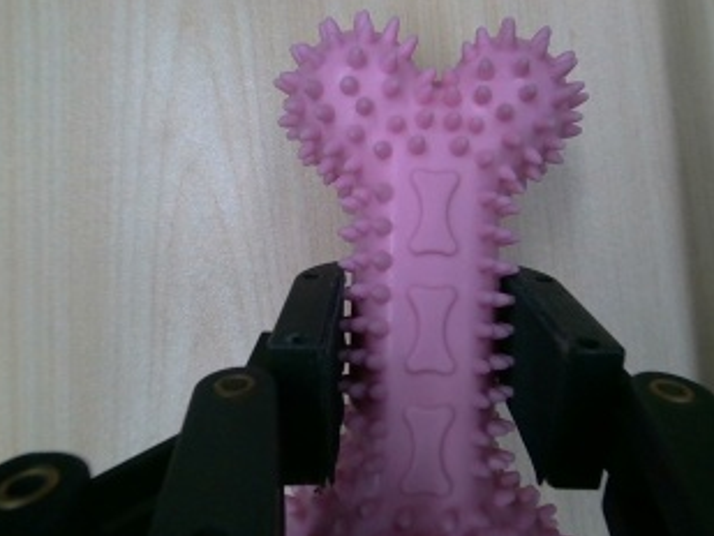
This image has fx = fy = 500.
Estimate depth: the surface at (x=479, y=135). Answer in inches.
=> Approx. 3.0 in.
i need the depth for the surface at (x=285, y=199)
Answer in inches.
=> Approx. 5.0 in.
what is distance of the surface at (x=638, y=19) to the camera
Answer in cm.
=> Approx. 12.4 cm.
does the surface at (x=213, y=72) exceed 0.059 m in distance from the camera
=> Yes.
